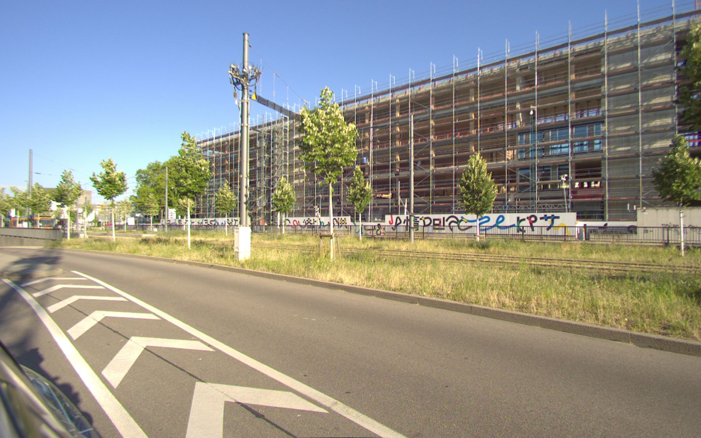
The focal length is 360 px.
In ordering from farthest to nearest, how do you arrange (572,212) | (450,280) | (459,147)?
(459,147)
(572,212)
(450,280)

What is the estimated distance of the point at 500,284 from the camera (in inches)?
324

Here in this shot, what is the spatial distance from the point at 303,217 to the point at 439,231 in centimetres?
2916

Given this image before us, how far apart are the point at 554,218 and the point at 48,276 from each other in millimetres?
35935

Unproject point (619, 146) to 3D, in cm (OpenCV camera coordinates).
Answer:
(2723, -682, 3611)

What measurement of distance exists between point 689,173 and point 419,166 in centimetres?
3358

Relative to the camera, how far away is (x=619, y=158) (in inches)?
1418

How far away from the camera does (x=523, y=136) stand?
4152 centimetres

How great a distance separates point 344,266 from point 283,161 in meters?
59.1

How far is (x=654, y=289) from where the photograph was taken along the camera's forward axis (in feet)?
23.4

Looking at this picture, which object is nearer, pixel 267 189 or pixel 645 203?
pixel 645 203

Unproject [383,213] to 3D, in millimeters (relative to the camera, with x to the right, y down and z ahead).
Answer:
(5557, -567, 53138)

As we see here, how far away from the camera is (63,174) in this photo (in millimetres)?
31254

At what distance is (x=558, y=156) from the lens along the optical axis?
39.4 metres

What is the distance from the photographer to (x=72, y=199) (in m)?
31.5

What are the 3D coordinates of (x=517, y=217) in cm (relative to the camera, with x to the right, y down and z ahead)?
(1674, -6, 3536)

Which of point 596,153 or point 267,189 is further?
point 267,189

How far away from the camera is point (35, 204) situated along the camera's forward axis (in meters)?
36.9

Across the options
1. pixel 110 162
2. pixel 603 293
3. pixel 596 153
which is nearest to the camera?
pixel 603 293

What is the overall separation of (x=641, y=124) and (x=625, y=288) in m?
37.0

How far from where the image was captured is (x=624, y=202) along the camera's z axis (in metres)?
35.4

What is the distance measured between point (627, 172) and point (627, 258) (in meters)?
24.9

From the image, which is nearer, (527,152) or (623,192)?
(623,192)
